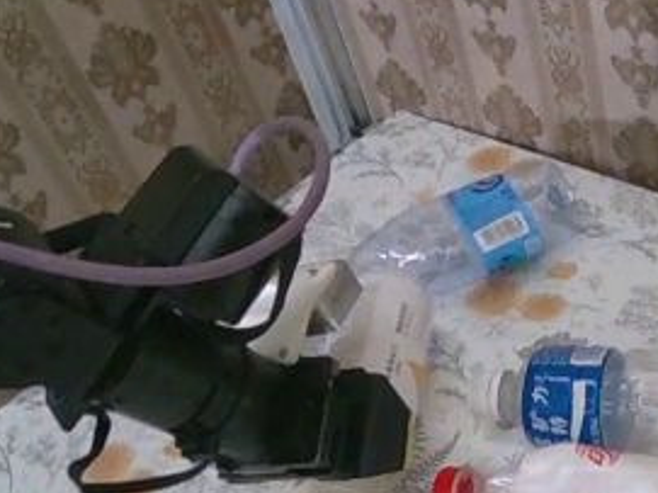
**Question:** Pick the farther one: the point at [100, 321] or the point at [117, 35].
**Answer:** point at [117, 35]

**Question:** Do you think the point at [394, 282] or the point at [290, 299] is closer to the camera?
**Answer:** point at [290, 299]

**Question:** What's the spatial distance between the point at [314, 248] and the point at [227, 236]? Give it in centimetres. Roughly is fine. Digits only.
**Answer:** 39

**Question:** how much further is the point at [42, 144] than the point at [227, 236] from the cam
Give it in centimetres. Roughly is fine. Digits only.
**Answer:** 40

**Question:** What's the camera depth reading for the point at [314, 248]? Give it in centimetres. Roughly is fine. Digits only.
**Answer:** 81

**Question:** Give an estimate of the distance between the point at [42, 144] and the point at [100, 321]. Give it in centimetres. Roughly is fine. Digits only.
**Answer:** 46

